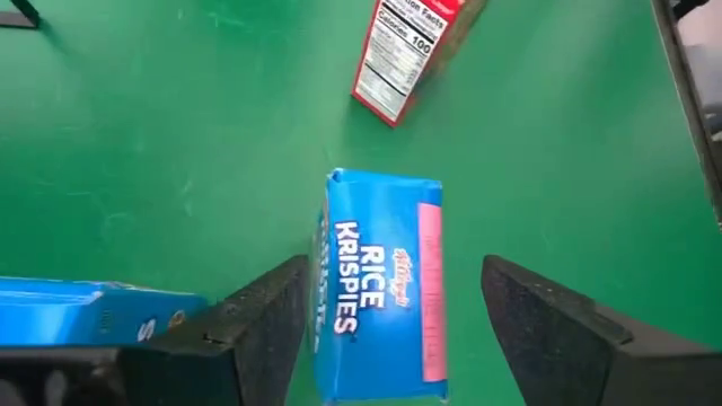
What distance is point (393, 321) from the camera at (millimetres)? 97 millimetres
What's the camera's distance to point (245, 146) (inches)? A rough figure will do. 10 inches
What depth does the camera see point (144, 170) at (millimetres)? 229 millimetres
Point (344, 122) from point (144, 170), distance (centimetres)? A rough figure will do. 13 centimetres
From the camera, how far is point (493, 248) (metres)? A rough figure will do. 0.26 metres
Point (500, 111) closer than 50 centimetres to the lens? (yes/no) yes
